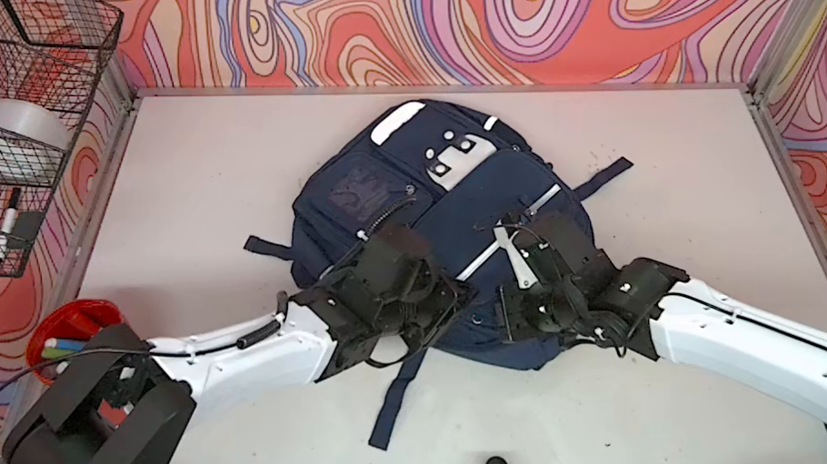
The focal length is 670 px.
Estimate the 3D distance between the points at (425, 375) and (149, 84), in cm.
77.0
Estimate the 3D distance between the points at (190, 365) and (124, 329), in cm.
5.4
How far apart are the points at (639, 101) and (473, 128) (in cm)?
41.1
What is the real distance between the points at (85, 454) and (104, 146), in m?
0.86
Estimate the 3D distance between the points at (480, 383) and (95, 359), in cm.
55.3
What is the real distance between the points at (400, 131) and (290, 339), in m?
0.53
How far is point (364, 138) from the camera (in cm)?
107.2
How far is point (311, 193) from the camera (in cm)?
99.2
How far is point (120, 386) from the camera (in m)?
0.49
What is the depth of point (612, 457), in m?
0.83
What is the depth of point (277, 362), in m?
0.56
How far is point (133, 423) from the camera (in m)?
0.44
